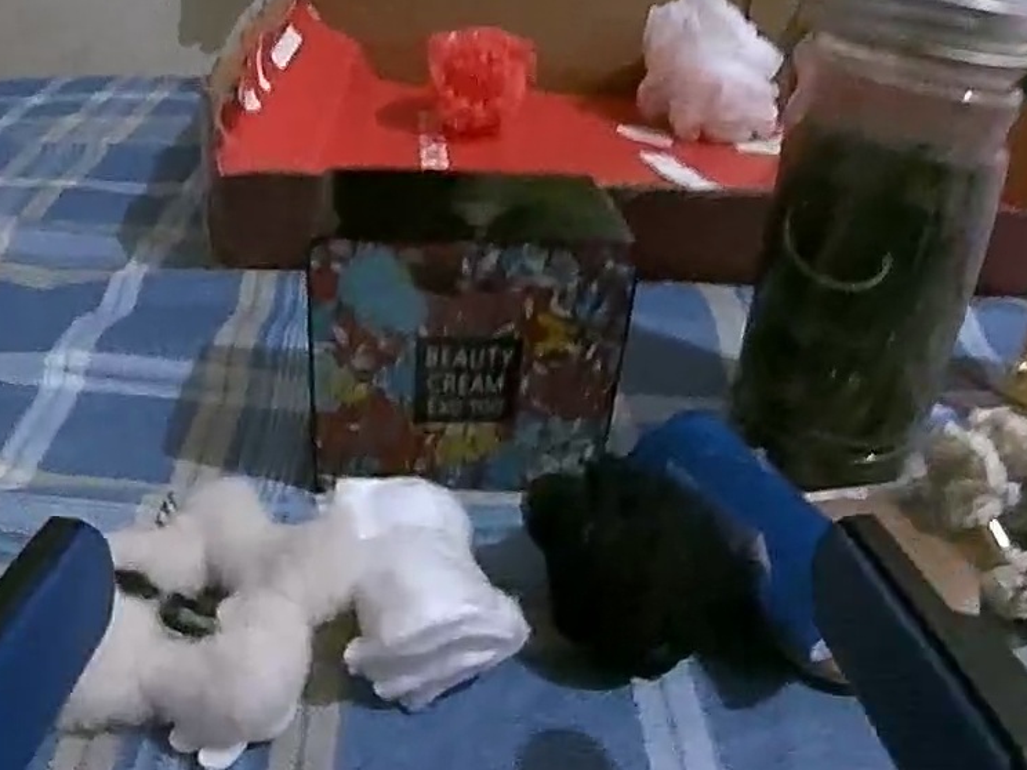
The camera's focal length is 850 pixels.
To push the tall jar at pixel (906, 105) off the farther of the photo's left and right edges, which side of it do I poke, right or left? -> right
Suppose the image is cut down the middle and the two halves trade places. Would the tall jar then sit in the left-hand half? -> yes
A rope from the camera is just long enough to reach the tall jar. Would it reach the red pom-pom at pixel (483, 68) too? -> no
